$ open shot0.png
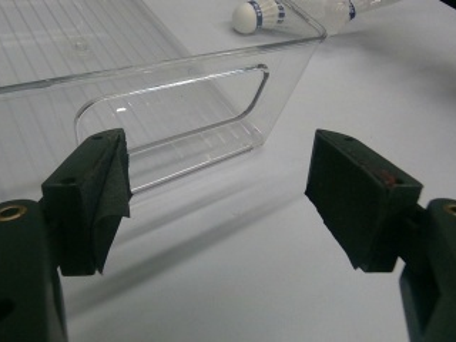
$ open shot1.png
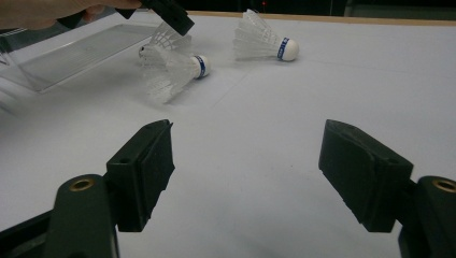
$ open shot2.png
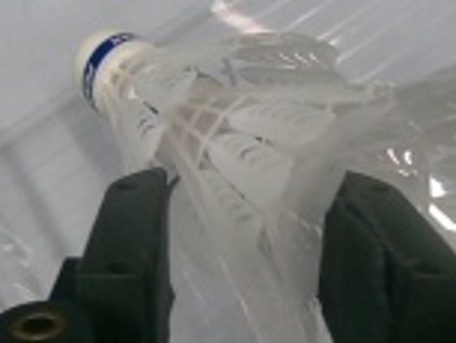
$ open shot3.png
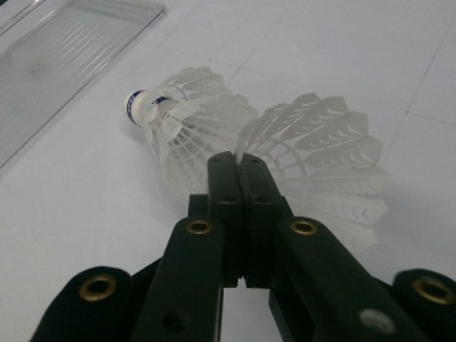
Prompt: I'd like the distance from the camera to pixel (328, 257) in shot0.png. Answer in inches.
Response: 6.7 inches

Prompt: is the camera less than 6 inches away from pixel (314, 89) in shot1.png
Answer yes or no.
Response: No

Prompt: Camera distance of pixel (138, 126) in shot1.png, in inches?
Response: 9.1 inches

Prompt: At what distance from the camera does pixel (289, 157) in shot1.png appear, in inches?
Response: 7.1 inches

